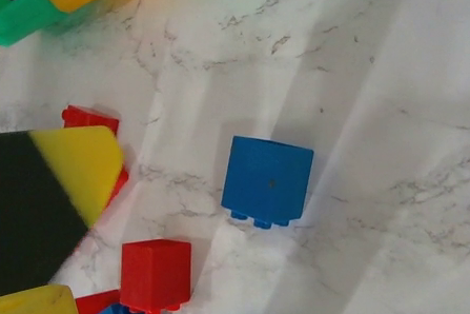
**Measuring horizontal pixel position from the image's left edge, is the hollow-side-up blue lego near (268, 172) nearer to that edge than the red cube near (156, 265)?**
no

**If I stand where the camera is, which way do I move my hand to go from the red cube near (156, 265) to the hollow-side-up blue lego near (268, 172), left or right?**
right

